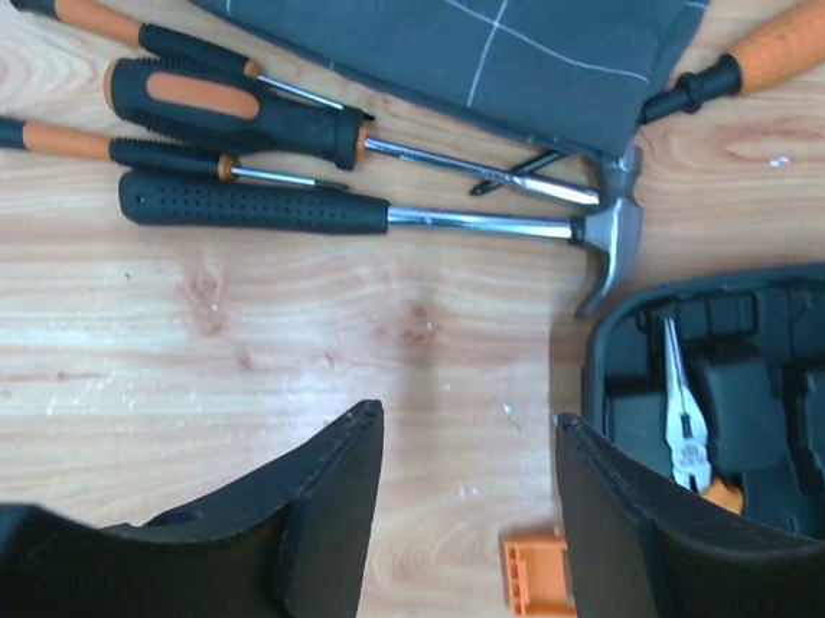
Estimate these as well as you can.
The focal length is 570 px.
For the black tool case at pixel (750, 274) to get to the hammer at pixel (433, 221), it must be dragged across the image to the left.
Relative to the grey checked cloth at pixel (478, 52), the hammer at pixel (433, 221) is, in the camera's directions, 2 cm to the left, 6 cm down and 2 cm forward.
